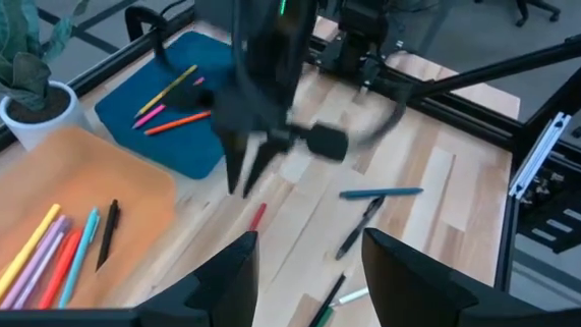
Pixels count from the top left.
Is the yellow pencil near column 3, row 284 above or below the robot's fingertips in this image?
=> The yellow pencil near column 3, row 284 appears below the robot's fingertips in the image.
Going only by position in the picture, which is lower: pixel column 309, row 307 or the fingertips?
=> Pixel column 309, row 307 is lower in the picture.
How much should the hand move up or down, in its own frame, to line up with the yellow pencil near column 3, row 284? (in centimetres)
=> Move the gripper 18.0cm down.
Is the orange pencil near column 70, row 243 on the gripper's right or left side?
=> Hmm, left.
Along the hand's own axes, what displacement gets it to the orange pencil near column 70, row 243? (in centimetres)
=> It's 27.5cm left, 15.4cm down and 26.7cm forward.
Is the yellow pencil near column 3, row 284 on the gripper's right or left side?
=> Hmm, left.
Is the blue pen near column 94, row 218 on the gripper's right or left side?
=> Hmm, left.
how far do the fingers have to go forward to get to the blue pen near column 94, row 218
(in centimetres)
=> That'd be 30.0cm.
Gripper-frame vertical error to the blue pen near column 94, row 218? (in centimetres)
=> Move 13.4cm down.
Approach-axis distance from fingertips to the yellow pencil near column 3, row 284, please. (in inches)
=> 8.6in in the pointing direction.
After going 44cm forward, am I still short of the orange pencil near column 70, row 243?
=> No
